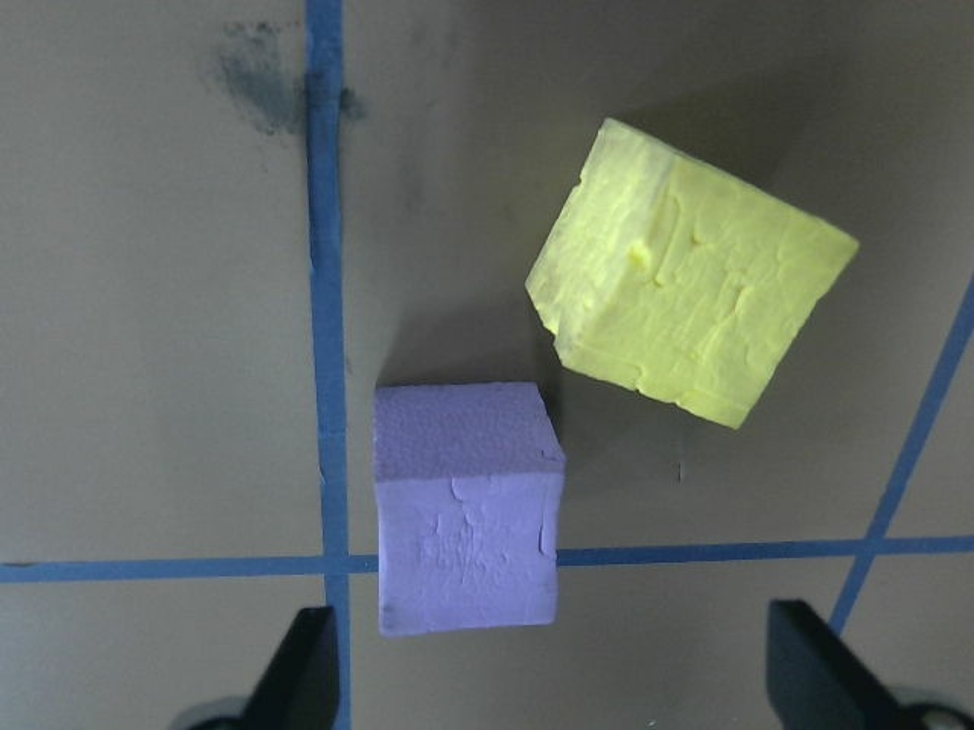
Question: will need to grip the purple block at 467,455, how wide is it
I need it in cm.
Answer: 5.2 centimeters.

Question: The purple block at 467,455 — real length? I need it in cm.
Answer: 8.1 centimeters.

Question: how wide would u say the yellow block at 677,280 is
I need it in cm.
Answer: 8.0 centimeters.

Question: Is the purple block at 467,455 nearer to the camera than the yellow block at 677,280, or the other way round?
Answer: The yellow block.

